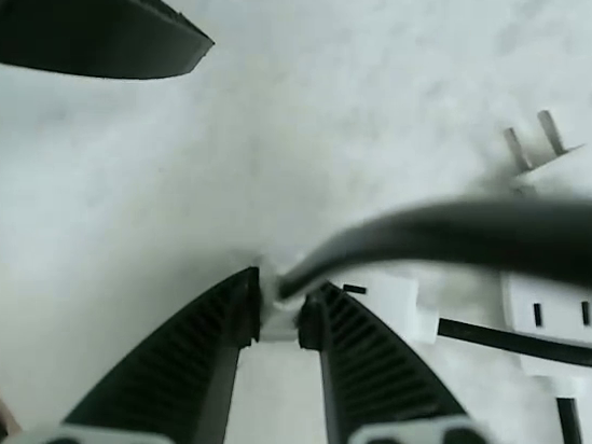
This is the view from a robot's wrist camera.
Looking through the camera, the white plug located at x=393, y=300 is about 5.9 inches away.
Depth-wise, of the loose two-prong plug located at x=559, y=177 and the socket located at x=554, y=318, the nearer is the socket.
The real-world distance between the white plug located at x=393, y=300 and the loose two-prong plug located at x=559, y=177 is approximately 2.8 inches.
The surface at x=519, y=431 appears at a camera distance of 5.9 inches.
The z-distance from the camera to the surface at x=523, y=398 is 5.9 inches.
